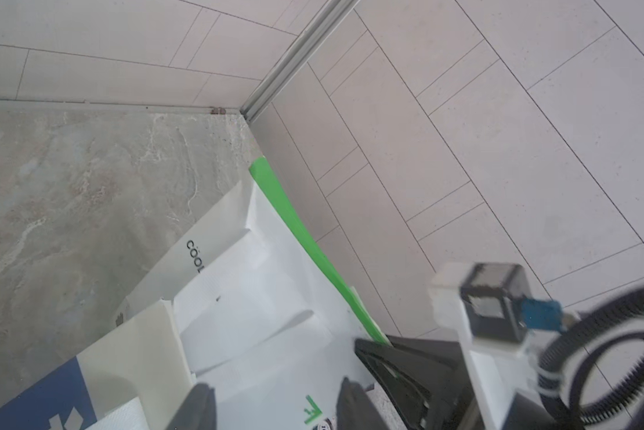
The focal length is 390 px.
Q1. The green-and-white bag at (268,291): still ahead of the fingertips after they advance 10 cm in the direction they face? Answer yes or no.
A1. yes

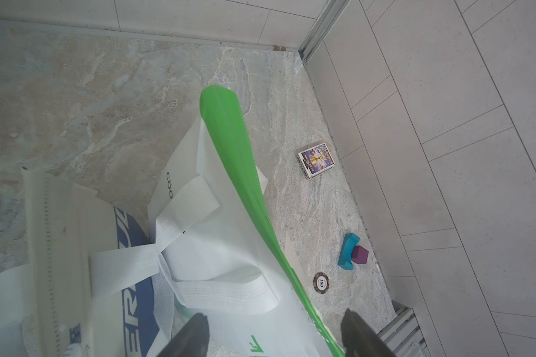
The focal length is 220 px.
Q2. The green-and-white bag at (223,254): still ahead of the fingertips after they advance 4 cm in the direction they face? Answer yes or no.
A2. yes

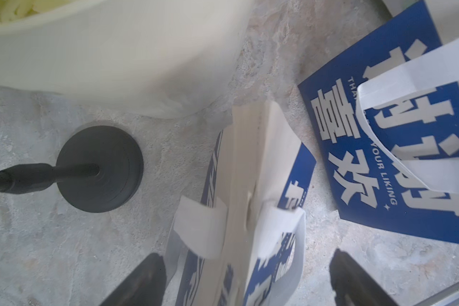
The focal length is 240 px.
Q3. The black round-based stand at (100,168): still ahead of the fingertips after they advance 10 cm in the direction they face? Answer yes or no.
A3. yes

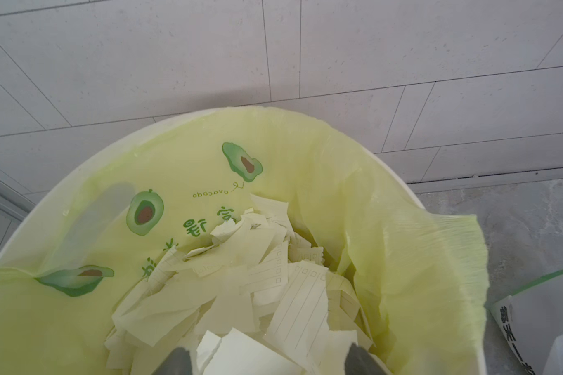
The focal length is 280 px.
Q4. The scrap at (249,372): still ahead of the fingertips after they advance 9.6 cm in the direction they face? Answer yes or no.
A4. no

